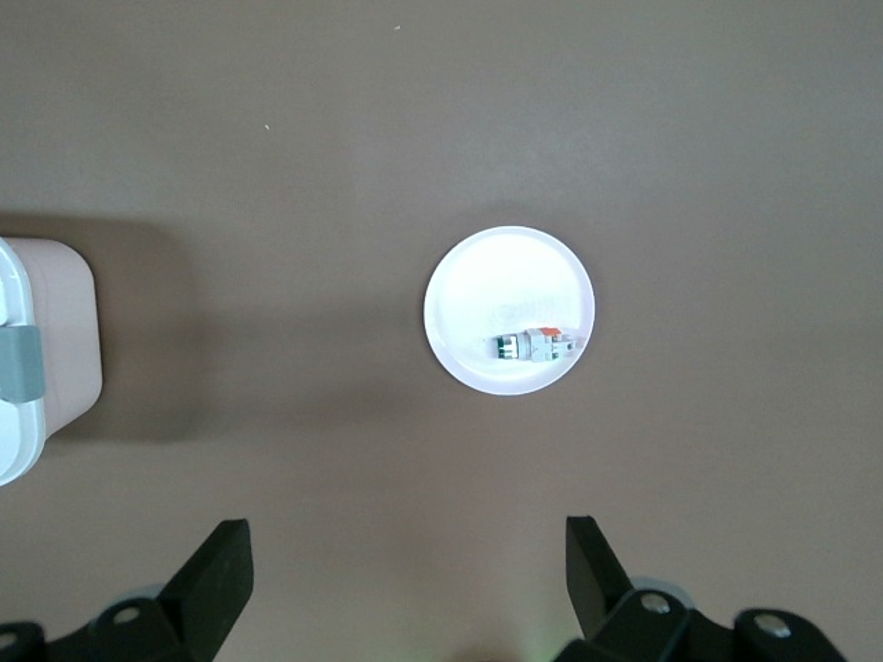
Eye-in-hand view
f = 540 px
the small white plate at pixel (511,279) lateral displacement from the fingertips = right: 8.8 centimeters
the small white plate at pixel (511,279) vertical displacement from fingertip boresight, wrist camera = up: 6.9 centimeters
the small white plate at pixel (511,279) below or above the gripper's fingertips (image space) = above
